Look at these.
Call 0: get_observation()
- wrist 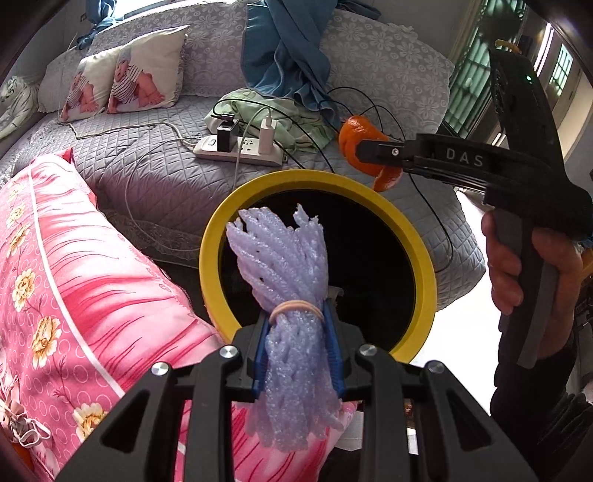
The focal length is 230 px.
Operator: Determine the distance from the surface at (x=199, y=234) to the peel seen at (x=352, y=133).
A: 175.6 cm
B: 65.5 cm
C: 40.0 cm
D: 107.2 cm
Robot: C: 40.0 cm
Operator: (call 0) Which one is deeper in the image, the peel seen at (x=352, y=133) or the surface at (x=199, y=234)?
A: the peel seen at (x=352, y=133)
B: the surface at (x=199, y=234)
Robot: B: the surface at (x=199, y=234)
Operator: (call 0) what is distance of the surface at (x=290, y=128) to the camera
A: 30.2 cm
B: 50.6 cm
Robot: B: 50.6 cm
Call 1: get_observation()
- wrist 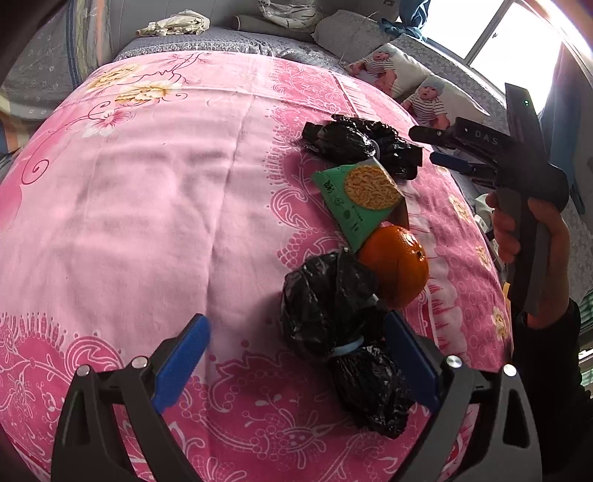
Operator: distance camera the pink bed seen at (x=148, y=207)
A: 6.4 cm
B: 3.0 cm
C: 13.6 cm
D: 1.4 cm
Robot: C: 13.6 cm
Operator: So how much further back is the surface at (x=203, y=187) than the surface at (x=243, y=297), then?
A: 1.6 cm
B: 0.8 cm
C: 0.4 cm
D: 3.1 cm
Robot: D: 3.1 cm
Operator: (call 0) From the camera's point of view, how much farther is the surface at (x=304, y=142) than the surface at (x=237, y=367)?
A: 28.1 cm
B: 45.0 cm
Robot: B: 45.0 cm
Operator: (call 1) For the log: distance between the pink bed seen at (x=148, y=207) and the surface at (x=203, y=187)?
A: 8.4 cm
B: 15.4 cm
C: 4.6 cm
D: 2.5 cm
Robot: C: 4.6 cm
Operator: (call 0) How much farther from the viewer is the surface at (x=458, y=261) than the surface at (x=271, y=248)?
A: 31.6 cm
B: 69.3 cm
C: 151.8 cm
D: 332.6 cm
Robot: A: 31.6 cm
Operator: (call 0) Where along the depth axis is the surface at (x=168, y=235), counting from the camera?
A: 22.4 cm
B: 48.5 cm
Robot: B: 48.5 cm
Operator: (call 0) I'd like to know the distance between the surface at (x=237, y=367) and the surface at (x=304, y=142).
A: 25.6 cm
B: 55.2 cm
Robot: B: 55.2 cm
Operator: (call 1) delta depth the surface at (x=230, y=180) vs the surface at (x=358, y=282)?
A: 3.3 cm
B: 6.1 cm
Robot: B: 6.1 cm
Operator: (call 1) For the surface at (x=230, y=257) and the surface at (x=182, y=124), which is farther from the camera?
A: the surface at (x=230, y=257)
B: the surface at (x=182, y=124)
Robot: B: the surface at (x=182, y=124)
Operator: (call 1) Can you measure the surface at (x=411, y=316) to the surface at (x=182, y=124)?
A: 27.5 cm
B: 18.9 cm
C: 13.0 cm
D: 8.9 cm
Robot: A: 27.5 cm
